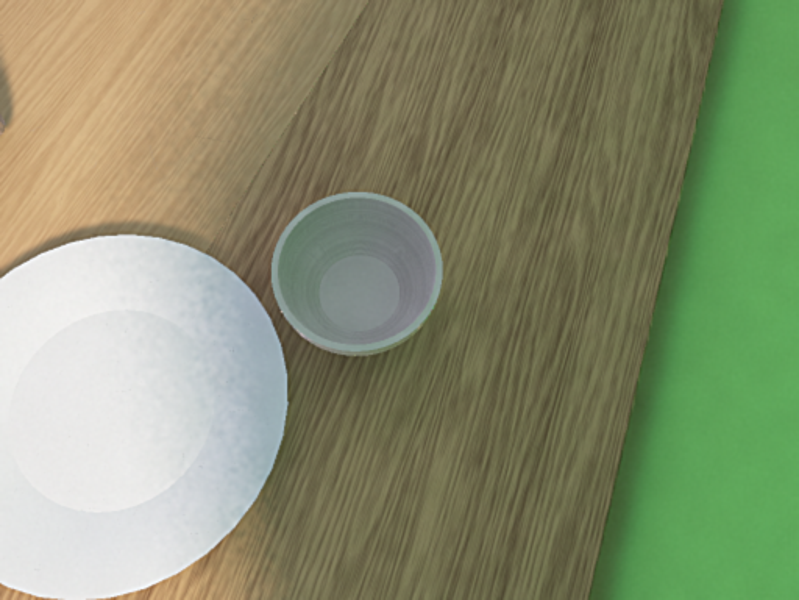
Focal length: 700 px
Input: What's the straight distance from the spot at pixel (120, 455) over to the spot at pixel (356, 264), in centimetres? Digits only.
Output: 19.0
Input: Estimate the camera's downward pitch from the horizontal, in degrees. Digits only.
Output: 71
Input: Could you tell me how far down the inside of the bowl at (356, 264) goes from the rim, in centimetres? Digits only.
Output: 4.3
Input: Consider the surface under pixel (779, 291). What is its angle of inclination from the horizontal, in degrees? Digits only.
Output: 90
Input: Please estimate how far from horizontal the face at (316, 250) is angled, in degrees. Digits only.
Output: 51
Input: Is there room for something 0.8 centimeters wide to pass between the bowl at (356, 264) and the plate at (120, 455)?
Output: Yes
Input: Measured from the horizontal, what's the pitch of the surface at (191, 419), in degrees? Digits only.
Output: 0
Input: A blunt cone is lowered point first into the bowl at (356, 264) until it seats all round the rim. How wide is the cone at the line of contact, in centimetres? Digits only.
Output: 9.7
